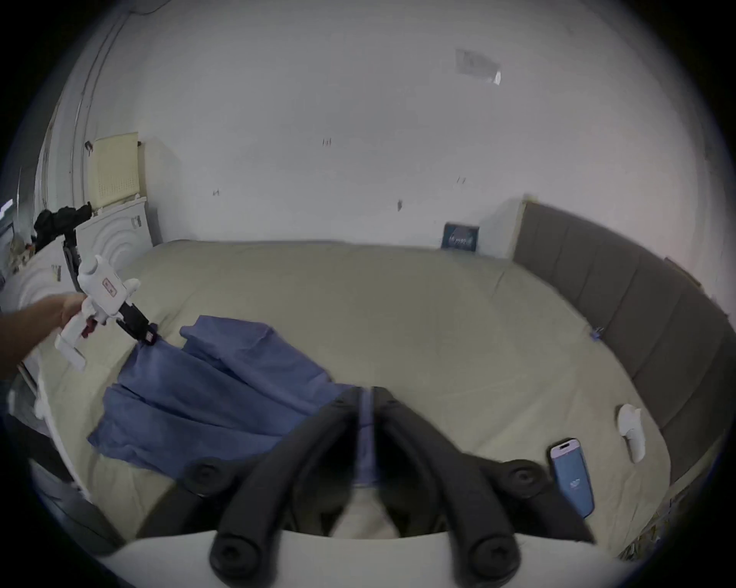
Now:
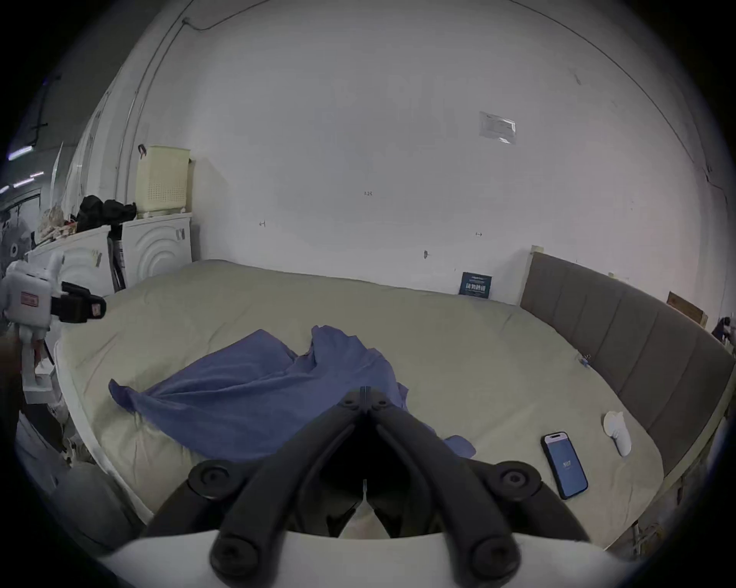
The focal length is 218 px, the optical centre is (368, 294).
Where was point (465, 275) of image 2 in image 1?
[447, 226]
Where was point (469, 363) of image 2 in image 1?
[453, 343]
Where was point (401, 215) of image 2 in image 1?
[369, 162]
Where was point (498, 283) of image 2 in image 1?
[486, 234]
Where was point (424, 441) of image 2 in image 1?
on the gripper
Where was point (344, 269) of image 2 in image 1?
[309, 230]
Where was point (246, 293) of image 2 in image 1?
[195, 275]
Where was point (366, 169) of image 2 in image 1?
[324, 114]
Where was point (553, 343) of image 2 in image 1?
[555, 310]
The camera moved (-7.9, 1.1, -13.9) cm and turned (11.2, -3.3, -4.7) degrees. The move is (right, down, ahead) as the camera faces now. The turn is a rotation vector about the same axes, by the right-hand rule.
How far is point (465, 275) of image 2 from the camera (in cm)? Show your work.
Match in image 1: (447, 226)
Lens distortion: small
With the camera's turn undone = (447, 226) rotated by (-11.2, 3.3, 4.7) degrees = (462, 277)
Parallax in x = 462 − 465 = -3 px, too small to triangulate
Depth by eye ≈ 111.1 cm
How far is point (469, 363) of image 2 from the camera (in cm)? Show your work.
Match in image 1: (453, 343)
Lens distortion: too large to triangulate
Depth by eye ≈ 50.7 cm
